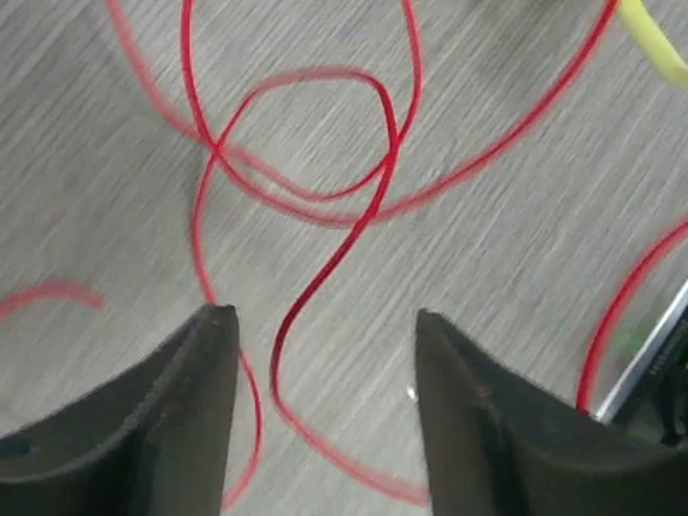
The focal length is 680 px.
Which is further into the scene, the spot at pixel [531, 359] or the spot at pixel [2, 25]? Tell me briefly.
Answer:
The spot at pixel [531, 359].
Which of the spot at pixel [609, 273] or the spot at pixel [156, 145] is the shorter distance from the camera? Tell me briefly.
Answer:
It looks like the spot at pixel [156, 145] is nearer.
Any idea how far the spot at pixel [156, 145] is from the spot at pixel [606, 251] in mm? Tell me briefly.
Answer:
roughly 210 mm
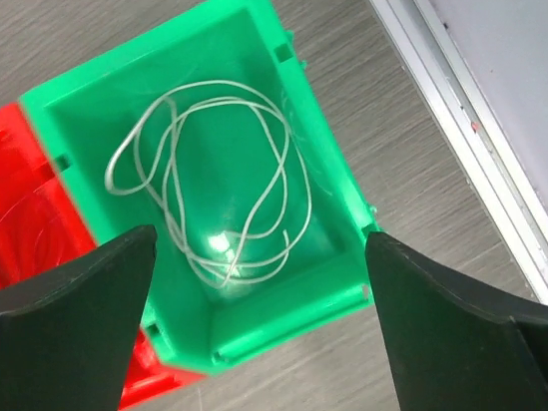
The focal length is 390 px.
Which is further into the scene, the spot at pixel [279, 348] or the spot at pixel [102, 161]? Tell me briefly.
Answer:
The spot at pixel [279, 348].
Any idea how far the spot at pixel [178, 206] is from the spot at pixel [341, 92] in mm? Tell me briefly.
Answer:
roughly 128 mm
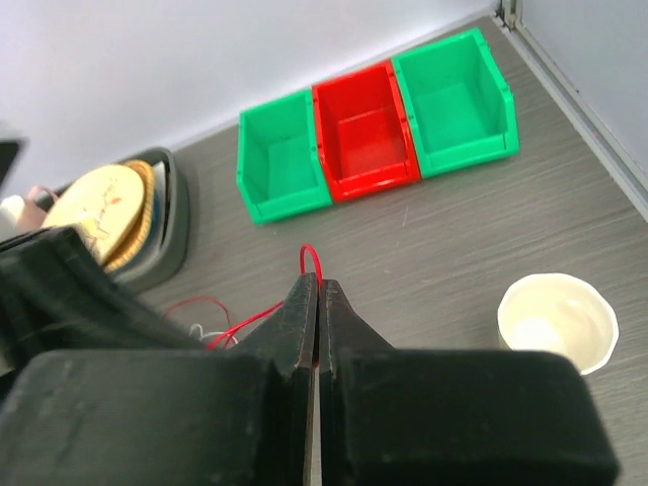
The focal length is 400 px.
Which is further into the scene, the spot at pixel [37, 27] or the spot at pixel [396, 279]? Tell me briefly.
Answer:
The spot at pixel [37, 27].
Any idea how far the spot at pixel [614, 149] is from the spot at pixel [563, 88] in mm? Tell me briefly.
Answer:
roughly 149 mm
